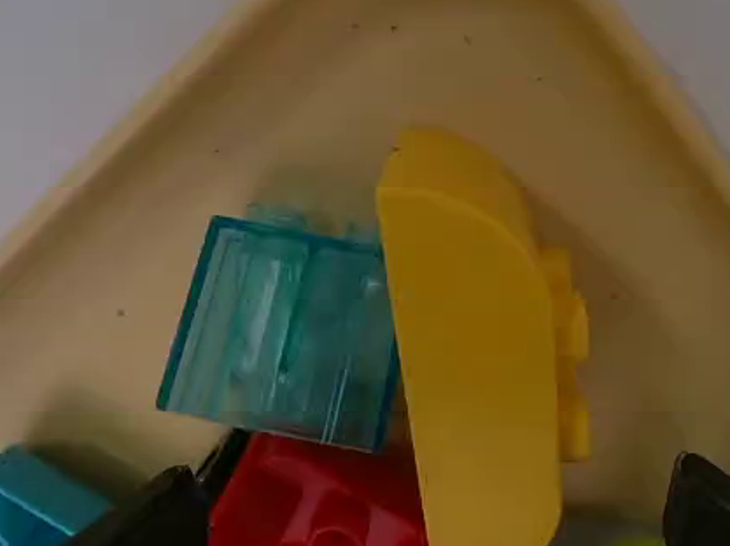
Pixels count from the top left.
**Question:** Let me know the depth of the surface at (161, 219).
**Answer:** 4.8 in.

**Question:** Let me know the depth of the surface at (105, 408).
**Answer:** 5.5 in.

**Question:** Need to know how much deeper the surface at (51, 378) is than the surface at (161, 132).
**Answer:** 1.2 in.

**Question:** So how far away from us is the surface at (251, 357) in this picture?
**Answer:** 4.1 in.

